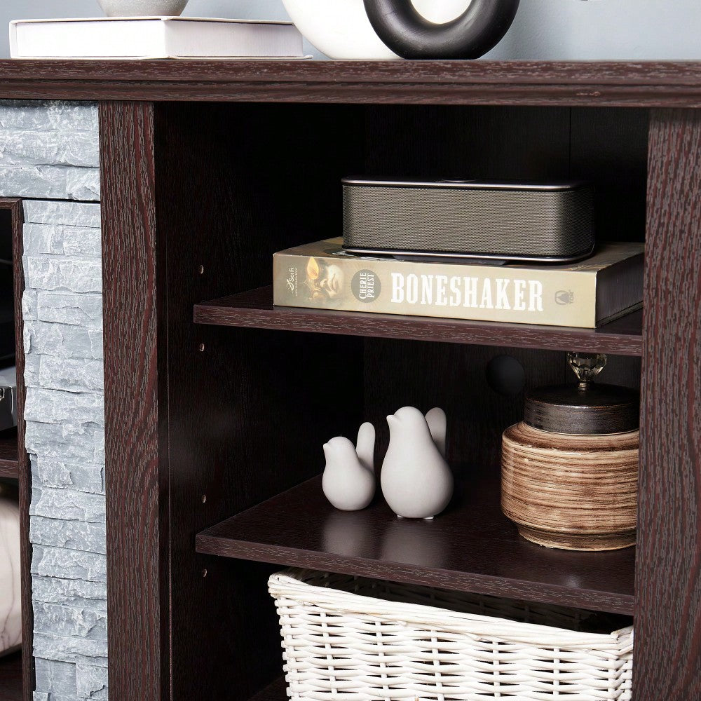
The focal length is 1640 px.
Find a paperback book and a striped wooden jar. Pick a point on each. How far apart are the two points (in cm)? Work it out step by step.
Paperback book: pixel (463, 285), depth ≈ 104.0 cm
Striped wooden jar: pixel (571, 487), depth ≈ 106.3 cm
Offset across the image ≈ 14.9 cm
Depth offset = 106.3 - 104.0 = 2.3 cm
Total distance = sqrt(offset across the image^2 + depth offset^2) = sqrt(14.9^2 + 2.3^2) = 15.1 cm
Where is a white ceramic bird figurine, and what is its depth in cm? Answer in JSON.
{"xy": [416, 464], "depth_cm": 114.4}
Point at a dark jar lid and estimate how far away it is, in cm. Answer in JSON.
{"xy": [584, 404], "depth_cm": 107.8}
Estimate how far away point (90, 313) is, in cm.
110.3
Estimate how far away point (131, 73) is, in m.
1.034
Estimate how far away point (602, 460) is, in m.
1.058
